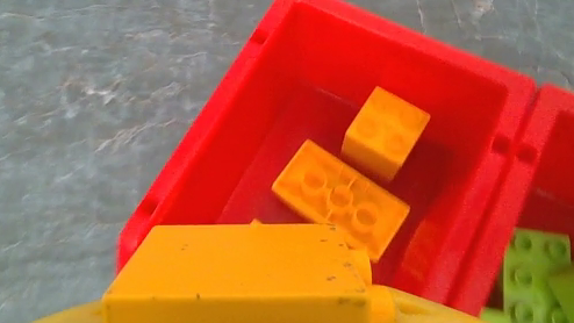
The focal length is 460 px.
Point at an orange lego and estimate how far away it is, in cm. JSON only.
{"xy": [380, 138], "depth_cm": 22.4}
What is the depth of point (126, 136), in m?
0.281
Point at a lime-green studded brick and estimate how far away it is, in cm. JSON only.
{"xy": [538, 253], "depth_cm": 21.5}
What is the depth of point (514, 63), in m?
0.277
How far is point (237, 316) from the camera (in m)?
0.062
